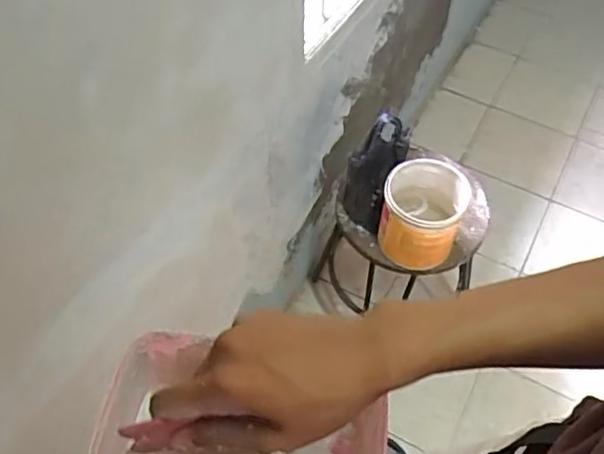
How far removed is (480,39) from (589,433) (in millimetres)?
2208

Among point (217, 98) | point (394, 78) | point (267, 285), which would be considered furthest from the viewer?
point (394, 78)

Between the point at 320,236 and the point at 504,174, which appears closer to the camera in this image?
the point at 320,236

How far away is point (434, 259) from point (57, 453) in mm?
737

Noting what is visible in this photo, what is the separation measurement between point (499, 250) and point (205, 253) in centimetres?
101.0

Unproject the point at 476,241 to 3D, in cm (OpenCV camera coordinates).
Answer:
(36.4, 3.0, 132.1)

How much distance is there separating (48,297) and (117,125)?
0.740 ft

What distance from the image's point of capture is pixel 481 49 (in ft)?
7.805

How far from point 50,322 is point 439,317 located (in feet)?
1.921

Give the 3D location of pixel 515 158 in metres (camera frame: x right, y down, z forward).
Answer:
(0.691, -0.223, 2.051)

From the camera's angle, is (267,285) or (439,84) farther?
(439,84)

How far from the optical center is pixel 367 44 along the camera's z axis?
1.425 meters

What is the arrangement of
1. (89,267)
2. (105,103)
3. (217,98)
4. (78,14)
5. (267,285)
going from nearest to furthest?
(78,14), (105,103), (89,267), (217,98), (267,285)

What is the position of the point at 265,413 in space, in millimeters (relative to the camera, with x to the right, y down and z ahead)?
(-21, 106, 360)

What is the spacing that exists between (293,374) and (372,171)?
93.5 centimetres

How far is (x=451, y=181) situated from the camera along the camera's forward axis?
4.059 ft

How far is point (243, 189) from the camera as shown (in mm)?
1165

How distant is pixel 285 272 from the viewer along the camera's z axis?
157.7cm

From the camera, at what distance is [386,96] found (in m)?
1.671

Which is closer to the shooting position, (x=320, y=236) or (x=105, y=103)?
(x=105, y=103)

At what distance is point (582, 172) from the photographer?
2000mm

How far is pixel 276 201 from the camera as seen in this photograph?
4.333ft

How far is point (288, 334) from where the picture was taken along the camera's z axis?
37.5 cm
